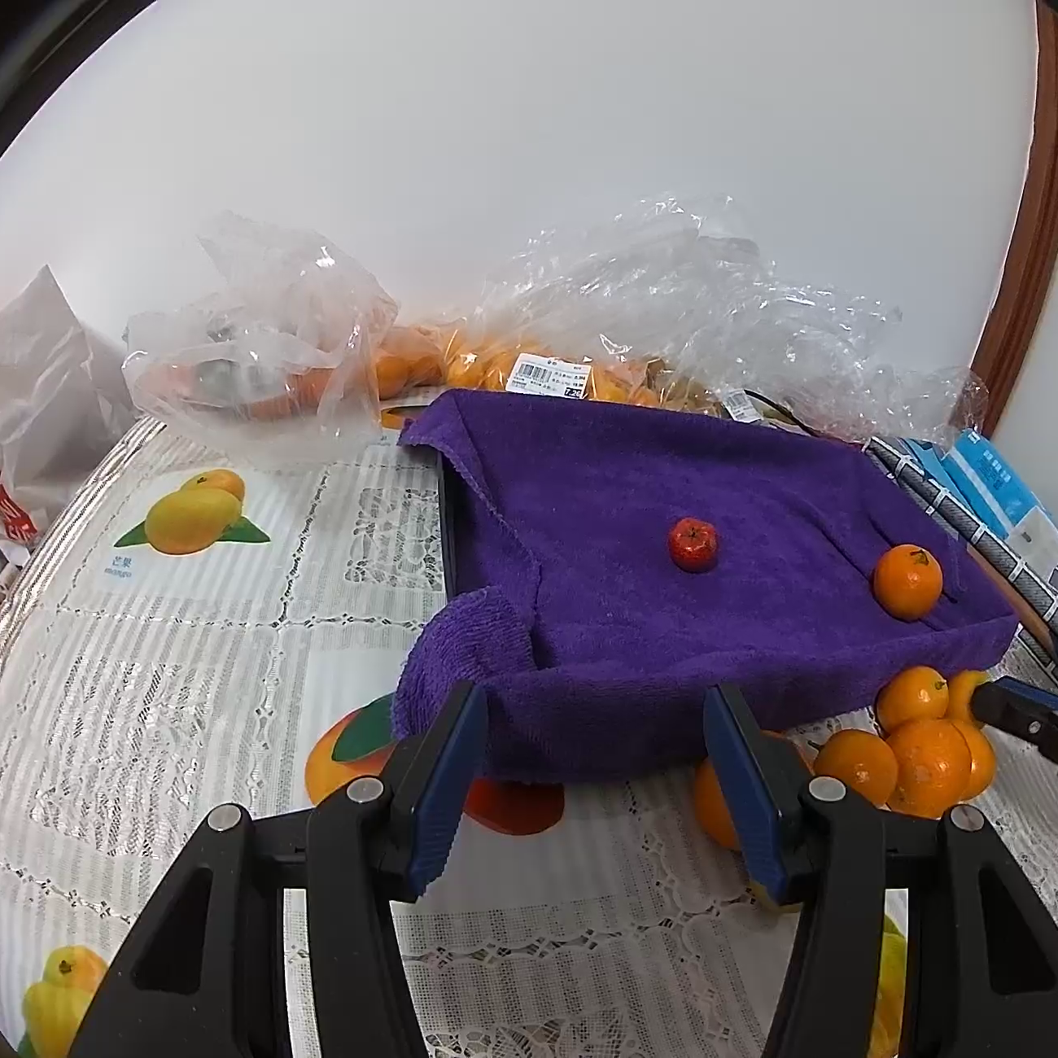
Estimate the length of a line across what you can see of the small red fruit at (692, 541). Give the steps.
True span ≈ 2.6 cm
Edges: (692, 518), (692, 572)
Apparent span = 572 − 518 = 54 px
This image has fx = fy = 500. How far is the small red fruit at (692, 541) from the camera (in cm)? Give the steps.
Distance from the camera = focal length × true span ÷ apparent span = 500 × 2.6 ÷ 54 = 24.1 cm
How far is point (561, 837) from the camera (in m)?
0.134
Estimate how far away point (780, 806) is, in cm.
7.2
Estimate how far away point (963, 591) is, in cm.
27.1
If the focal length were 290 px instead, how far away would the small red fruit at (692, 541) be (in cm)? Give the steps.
Distance from the camera = focal length × true span ÷ apparent span = 290 × 2.6 ÷ 54 = 14.0 cm
